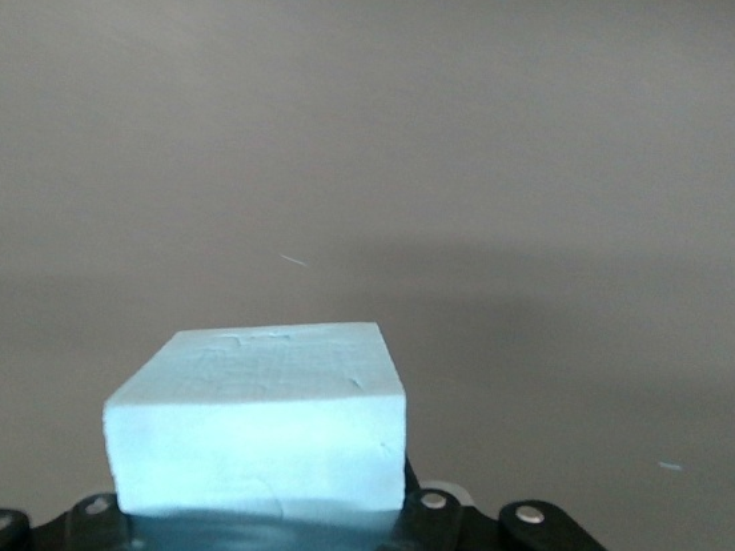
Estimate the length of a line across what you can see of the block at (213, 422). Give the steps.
Physical size ≈ 6.1 cm
Edges: (104, 422), (404, 422)
Size in pixels = 404 - 104 = 300 px
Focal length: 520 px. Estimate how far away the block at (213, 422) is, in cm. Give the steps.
Depth = focal length × physical size / size in pixels = 520 × 6.1 / 300 = 10.6 cm
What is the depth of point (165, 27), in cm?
38.3
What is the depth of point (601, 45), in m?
0.38
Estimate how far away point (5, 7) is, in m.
0.38
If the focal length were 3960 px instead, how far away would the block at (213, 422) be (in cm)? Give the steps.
Depth = focal length × physical size / size in pixels = 3960 × 6.1 / 300 = 80.5 cm
